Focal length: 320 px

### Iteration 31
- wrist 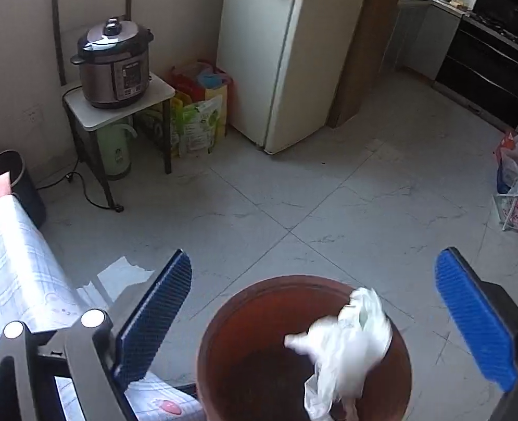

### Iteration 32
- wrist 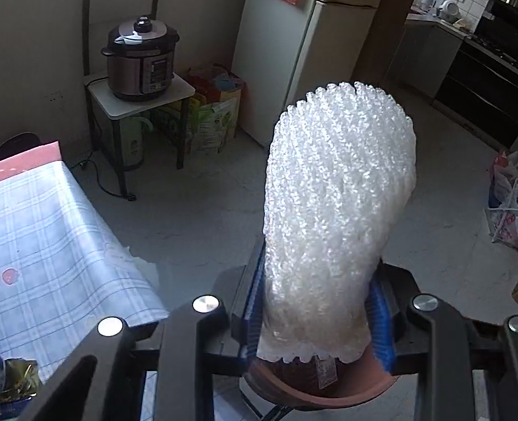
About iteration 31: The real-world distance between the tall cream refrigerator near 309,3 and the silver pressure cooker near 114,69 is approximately 0.77 m.

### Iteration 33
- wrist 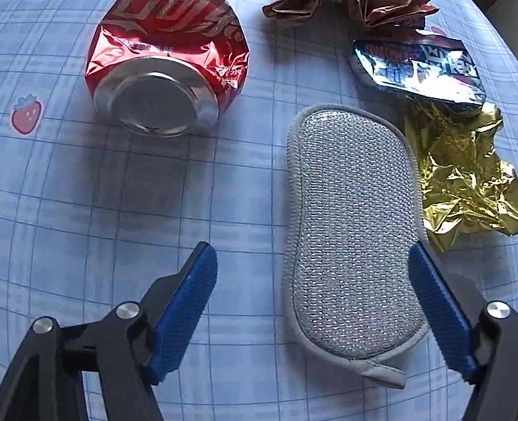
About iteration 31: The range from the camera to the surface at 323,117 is 1.75 m.
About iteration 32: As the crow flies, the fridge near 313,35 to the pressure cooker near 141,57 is 0.72 m.
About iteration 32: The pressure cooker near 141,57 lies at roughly 0.98 m from the camera.
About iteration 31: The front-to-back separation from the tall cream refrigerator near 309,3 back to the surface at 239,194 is 0.41 m.
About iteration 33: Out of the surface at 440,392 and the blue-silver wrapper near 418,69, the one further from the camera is the blue-silver wrapper near 418,69.
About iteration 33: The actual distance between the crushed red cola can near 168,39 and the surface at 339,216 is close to 0.15 m.
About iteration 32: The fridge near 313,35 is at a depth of 1.19 m.
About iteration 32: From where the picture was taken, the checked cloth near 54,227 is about 0.40 m away.
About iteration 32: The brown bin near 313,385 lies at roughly 0.54 m from the camera.
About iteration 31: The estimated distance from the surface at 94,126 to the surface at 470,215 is 1.88 m.
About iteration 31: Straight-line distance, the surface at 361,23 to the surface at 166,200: 1.29 m.
